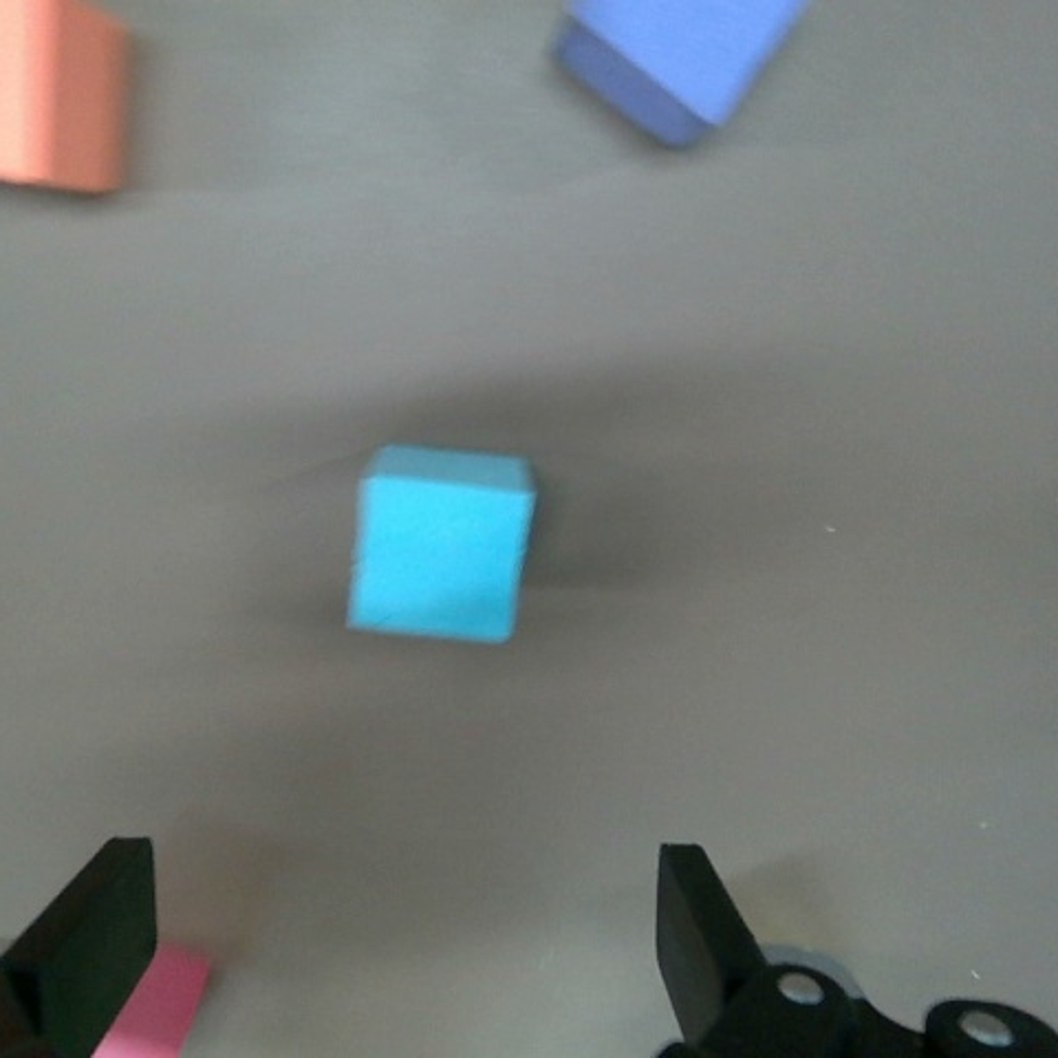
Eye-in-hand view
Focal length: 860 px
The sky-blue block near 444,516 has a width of 6.2 cm.
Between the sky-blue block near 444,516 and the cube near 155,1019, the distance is 30.2 cm.
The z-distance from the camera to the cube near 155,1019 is 41.6 cm.
